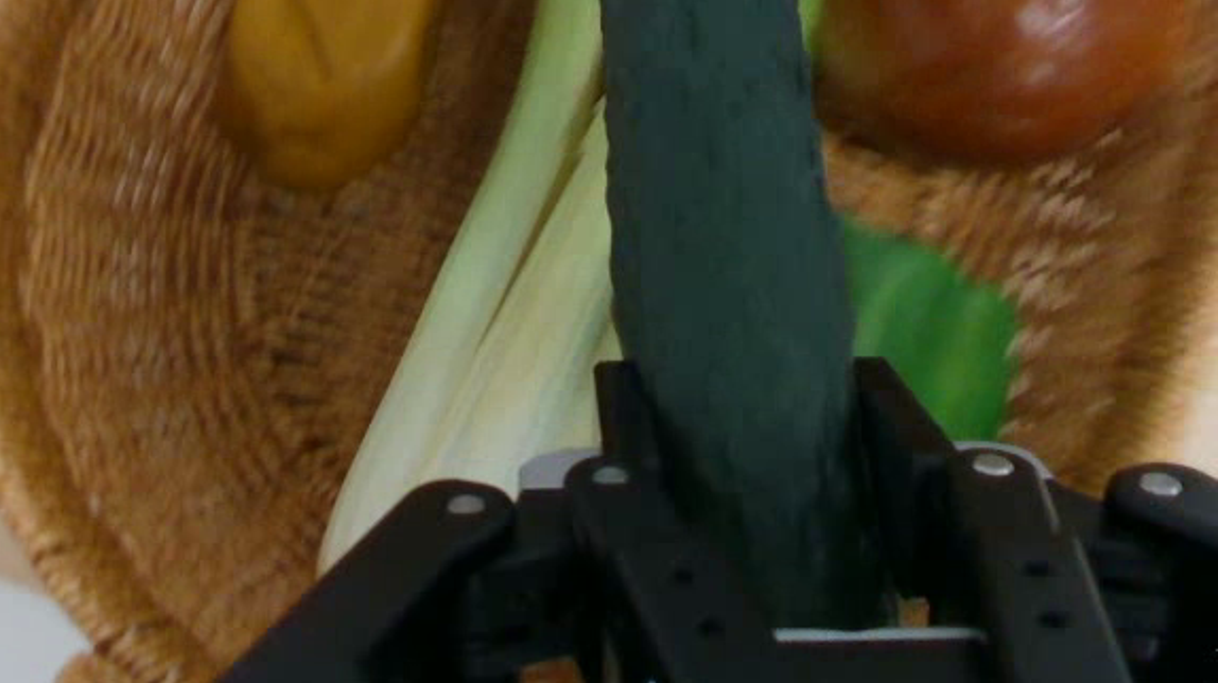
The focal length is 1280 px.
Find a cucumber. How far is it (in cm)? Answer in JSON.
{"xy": [711, 206], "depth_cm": 17.7}
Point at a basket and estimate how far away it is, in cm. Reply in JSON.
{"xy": [134, 331], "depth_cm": 31.7}
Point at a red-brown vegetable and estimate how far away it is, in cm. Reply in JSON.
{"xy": [1006, 22], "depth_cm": 28.1}
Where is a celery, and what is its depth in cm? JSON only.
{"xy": [497, 308], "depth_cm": 29.8}
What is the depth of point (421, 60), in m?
0.304
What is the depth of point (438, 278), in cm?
31.3
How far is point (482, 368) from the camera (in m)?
0.291
